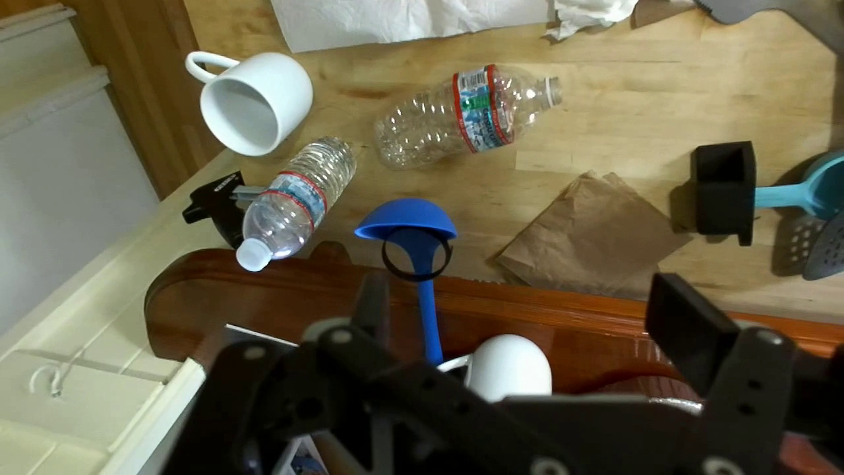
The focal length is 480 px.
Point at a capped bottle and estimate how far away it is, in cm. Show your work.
Position in the image: (296, 197)
Endpoints: (269, 185), (320, 223)
Span in the image = √((320 − 269)² + (223 − 185)²) = 64 px
Actual span ≈ 6.1 cm
Depth = focal length × actual span ÷ span in the image = 480 × 6.1 ÷ 64 = 45.8 cm
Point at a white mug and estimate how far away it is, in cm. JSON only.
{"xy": [515, 369], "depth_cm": 43.0}
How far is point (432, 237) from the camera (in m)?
0.42
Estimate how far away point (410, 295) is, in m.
0.49
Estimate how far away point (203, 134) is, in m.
1.74
